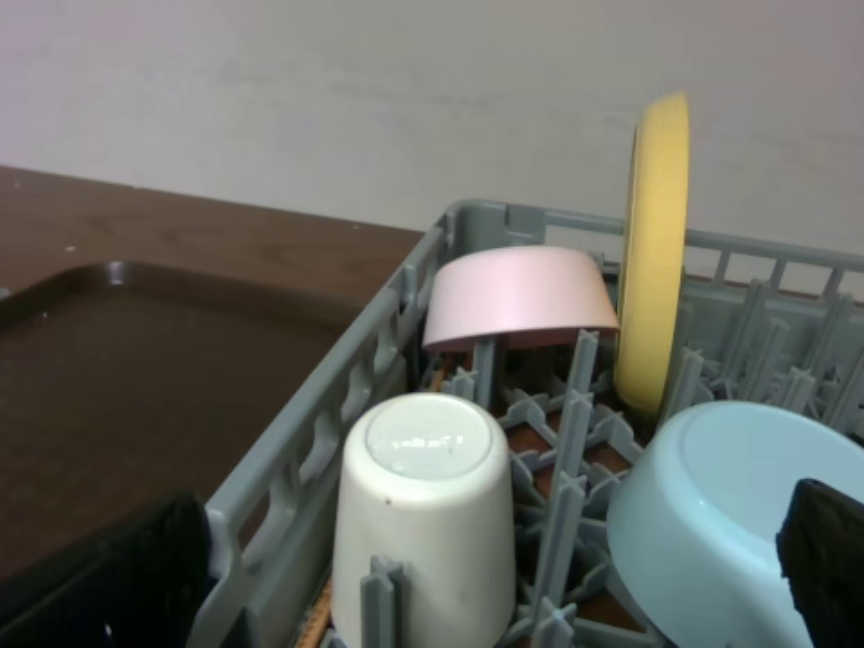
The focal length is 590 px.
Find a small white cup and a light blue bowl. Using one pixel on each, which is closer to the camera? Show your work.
Small white cup: at (423, 495), depth ~ 18.4 cm
Light blue bowl: at (699, 504), depth ~ 20.5 cm
Comparison: 18.4 < 20.5
Closer to the camera: small white cup
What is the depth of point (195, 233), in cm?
59.2
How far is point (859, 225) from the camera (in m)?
0.54
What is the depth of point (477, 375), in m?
0.31
